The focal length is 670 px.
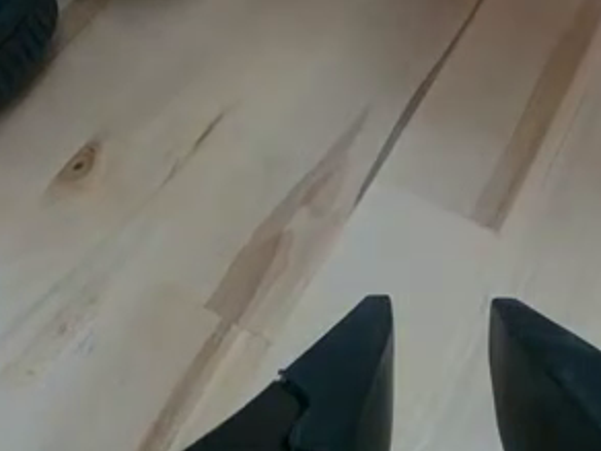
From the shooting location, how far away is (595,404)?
0.217 ft

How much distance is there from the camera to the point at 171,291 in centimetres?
21.5

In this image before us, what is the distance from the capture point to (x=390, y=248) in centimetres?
22.0

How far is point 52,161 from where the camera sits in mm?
238

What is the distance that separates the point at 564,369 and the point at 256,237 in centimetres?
15.5

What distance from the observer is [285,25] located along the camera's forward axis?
0.27 meters

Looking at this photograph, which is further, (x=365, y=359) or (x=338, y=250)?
(x=338, y=250)

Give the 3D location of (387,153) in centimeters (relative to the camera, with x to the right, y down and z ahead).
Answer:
(3.2, -2.6, 23.8)

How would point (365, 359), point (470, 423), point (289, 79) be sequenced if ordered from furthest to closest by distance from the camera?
1. point (289, 79)
2. point (470, 423)
3. point (365, 359)

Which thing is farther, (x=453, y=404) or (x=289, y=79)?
(x=289, y=79)

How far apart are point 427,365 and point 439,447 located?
0.080ft

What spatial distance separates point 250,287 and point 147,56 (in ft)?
0.34

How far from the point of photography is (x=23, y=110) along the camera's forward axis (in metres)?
0.25

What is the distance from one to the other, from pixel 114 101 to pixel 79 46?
0.03 m

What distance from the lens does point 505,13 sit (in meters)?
0.27

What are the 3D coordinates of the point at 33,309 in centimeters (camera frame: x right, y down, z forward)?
(-8.0, 2.6, 21.4)

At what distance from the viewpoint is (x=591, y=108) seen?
24.5 cm

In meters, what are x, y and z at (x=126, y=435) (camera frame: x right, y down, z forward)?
(-0.048, 0.060, 0.198)

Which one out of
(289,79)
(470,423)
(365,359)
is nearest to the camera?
(365,359)

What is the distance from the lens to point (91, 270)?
21.9cm

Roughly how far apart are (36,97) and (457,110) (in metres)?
0.15

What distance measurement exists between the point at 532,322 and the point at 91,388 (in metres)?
0.15

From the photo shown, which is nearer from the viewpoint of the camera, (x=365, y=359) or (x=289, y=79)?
(x=365, y=359)
